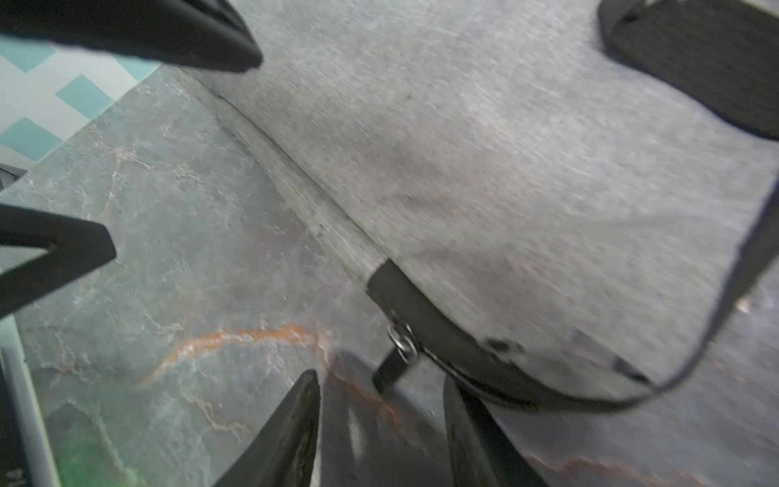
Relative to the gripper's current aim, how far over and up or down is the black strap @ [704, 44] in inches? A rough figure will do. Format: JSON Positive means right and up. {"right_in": 4, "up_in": 4}
